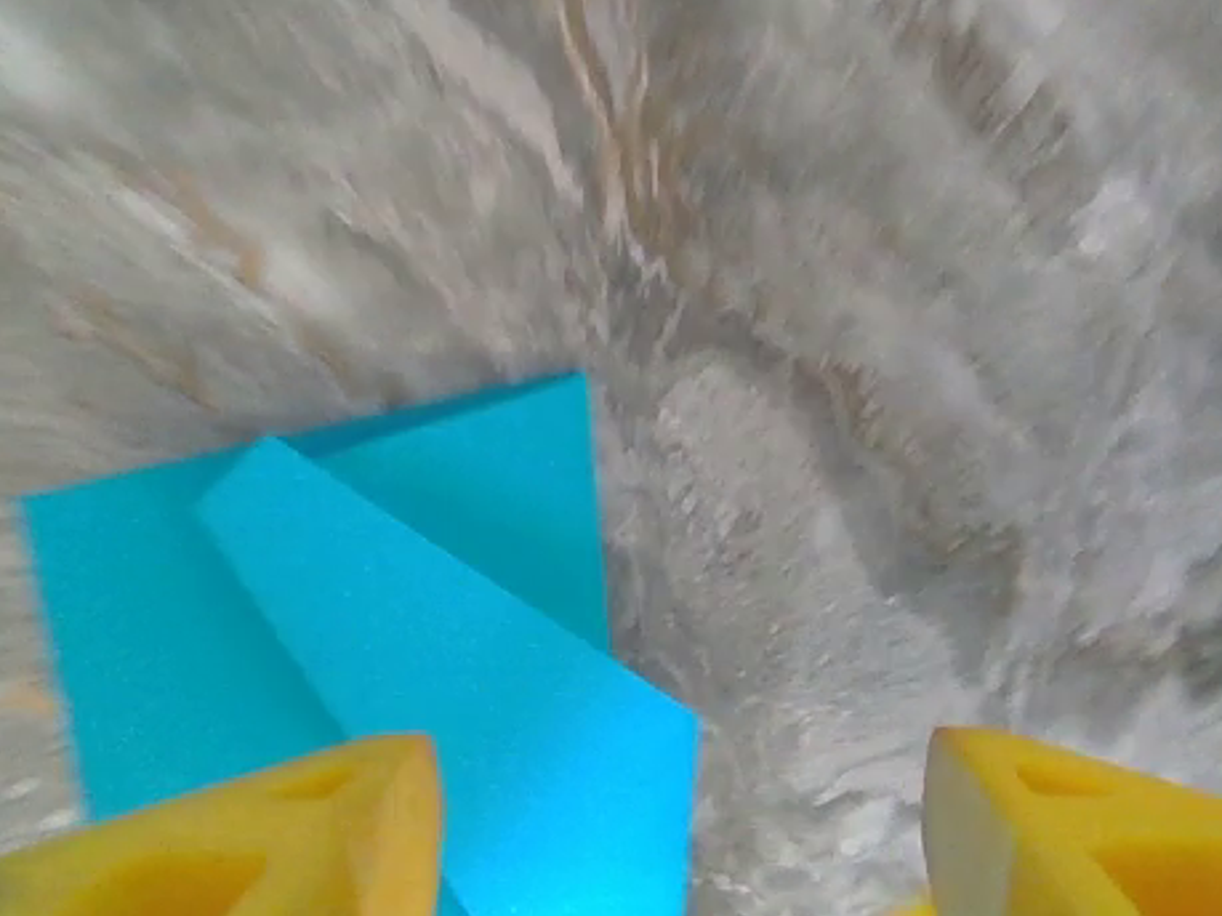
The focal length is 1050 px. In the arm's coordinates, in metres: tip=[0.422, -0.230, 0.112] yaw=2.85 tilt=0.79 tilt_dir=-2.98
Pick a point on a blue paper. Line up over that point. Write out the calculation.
Blue paper: pixel (185, 688)
Going straight down, the gripper lands at: (294, 575)
Offset right in the image ≈ -0.014 m
Offset up in the image ≈ -0.018 m
Image right, in the arm's axes = (cos(yaw), sin(yaw)) = (cos(2.85), sin(2.85)) = (-0.958, 0.287)
Image up, in the arm's axes = (-sin(yaw), cos(yaw)) = (-0.287, -0.958)
Move = offset right * image right + offset up * image up = -0.014 * (-0.958, 0.287) + (-0.018) * (-0.287, -0.958) = (0.019, 0.013) m
New position = tip + move = (0.422, -0.230) + (0.019, 0.013) = (0.441, -0.217) m
Distance to move = sqrt(0.019^2 + 0.013^2) = 0.023 m
Lined up already (within 0.02 m)? 0.023 >= 0.02, so no
